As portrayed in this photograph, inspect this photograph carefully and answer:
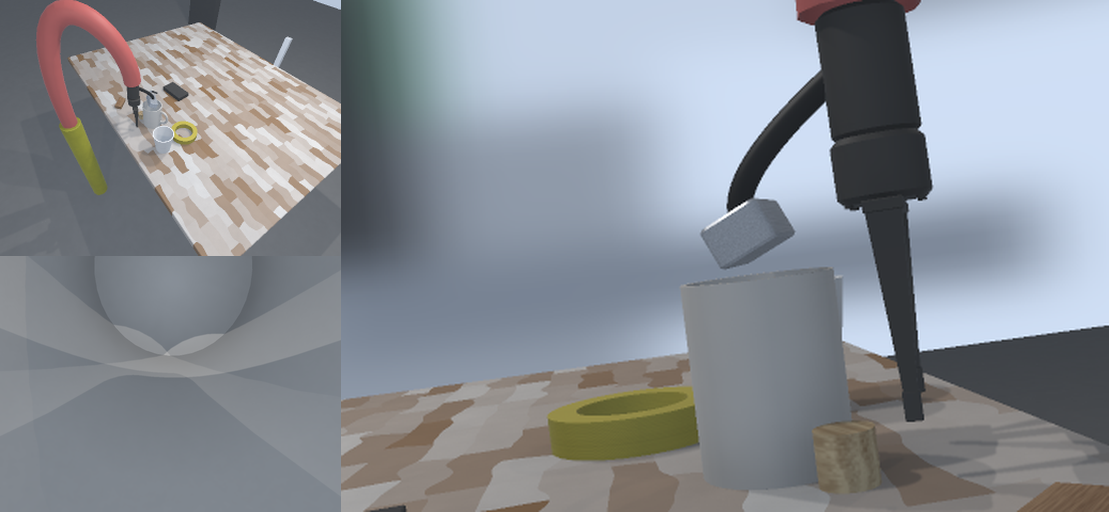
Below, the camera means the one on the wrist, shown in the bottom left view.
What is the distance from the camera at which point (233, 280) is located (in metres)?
0.098

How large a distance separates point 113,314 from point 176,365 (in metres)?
0.044

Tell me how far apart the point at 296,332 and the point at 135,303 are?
7.5cm

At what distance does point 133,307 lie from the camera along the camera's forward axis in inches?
4.06

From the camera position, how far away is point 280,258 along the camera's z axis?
7.2 centimetres

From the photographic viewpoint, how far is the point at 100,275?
0.097 meters

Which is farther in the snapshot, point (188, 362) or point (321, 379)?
point (188, 362)

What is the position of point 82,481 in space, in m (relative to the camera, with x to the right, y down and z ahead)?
(-0.015, 0.016, 0.033)

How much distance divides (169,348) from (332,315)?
0.076 meters

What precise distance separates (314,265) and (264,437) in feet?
0.165

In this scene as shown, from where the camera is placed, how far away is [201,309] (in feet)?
0.340

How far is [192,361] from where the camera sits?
10.0cm

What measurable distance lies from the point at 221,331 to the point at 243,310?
1.4cm

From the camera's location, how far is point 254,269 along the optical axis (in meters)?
0.094

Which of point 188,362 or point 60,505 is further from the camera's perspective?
point 188,362

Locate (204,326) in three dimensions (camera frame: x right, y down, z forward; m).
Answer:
(0.019, -0.031, 0.107)

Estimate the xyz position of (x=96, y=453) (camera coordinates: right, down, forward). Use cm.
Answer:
(-1.5, 1.4, 3.9)

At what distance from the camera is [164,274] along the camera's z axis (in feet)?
0.318

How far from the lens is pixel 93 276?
9.6 cm

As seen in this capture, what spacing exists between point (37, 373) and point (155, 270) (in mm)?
77
